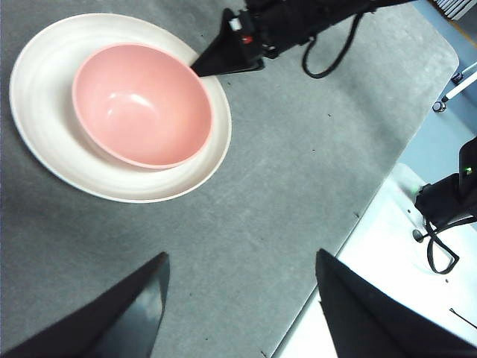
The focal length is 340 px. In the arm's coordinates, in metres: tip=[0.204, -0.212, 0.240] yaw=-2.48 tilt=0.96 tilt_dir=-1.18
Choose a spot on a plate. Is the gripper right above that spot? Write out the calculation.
Plate: pixel (45, 127)
Going straight down, the gripper lands at: (157, 336)
Offset right in the image ≈ -0.130 m
Offset up in the image ≈ 0.171 m
Image right, in the arm's axes = (cos(yaw), sin(yaw)) = (cos(-2.48), sin(-2.48)) = (-0.789, -0.614)
Image up, in the arm's axes = (-sin(yaw), cos(yaw)) = (0.614, -0.789)
Move = offset right × image right + offset up × image up = -0.130 × (-0.789, -0.614) + 0.171 × (0.614, -0.789) = (0.208, -0.055) m
New position = tip + move = (0.204, -0.212) + (0.208, -0.055) = (0.412, -0.267) m
Distance to move = √(0.208² + (-0.055)²) = 0.215 m
Lined up (within 0.02 m)? 0.215 ≥ 0.02, so no
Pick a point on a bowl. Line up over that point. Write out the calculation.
Bowl: pixel (142, 104)
Going straight down, the gripper lands at: (157, 336)
Offset right in the image ≈ -0.049 m
Offset up in the image ≈ 0.230 m
Image right, in the arm's axes = (cos(yaw), sin(yaw)) = (cos(-2.48), sin(-2.48)) = (-0.789, -0.614)
Image up, in the arm's axes = (-sin(yaw), cos(yaw)) = (0.614, -0.789)
Move = offset right × image right + offset up × image up = -0.049 × (-0.789, -0.614) + 0.230 × (0.614, -0.789) = (0.180, -0.151) m
New position = tip + move = (0.204, -0.212) + (0.180, -0.151) = (0.384, -0.363) m
Distance to move = √(0.180² + (-0.151)²) = 0.235 m
Lined up already (within 0.02 m)? 0.235 ≥ 0.02, so no
